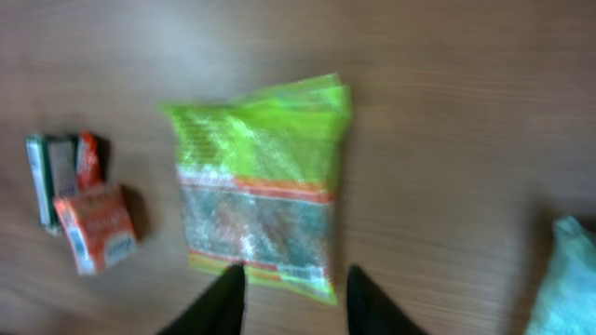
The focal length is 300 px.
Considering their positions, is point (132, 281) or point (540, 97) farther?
point (132, 281)

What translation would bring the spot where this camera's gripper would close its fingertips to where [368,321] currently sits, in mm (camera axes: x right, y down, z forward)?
(16, -1, -30)

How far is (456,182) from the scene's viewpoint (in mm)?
211

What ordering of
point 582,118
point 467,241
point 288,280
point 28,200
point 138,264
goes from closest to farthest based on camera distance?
point 582,118 < point 467,241 < point 288,280 < point 138,264 < point 28,200

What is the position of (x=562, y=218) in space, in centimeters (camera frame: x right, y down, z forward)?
(17.6, 3.4, 19.7)

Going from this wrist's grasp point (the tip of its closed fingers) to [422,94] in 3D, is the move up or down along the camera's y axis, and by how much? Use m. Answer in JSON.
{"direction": "up", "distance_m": 0.084}

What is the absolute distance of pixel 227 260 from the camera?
268 mm

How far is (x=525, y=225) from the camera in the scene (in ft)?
0.671

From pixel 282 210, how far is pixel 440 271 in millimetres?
130

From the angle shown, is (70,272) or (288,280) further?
(70,272)

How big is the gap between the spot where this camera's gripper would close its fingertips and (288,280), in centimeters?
17.3

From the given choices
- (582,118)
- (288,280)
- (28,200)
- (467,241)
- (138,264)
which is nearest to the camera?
(582,118)

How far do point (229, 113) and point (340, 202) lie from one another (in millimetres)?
112

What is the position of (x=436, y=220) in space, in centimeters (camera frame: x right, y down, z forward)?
(10.4, 4.0, 22.2)

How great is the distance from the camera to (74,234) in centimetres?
27.1

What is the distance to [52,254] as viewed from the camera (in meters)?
0.376

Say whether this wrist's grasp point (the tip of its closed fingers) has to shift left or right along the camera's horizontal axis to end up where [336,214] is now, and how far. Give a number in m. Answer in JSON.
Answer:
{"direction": "right", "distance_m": 0.034}

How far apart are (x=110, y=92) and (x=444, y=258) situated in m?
0.327

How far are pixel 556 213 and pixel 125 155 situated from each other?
0.359m

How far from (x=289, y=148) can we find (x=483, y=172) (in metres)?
0.135

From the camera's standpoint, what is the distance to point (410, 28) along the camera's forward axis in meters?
0.197

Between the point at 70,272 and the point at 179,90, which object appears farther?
the point at 70,272

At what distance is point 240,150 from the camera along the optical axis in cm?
23.5

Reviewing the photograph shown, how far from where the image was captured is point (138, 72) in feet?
0.887

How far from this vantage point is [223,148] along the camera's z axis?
0.238 meters

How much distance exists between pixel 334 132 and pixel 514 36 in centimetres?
12.3

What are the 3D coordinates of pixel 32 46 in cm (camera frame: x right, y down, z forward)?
(-26.5, -12.1, 30.2)
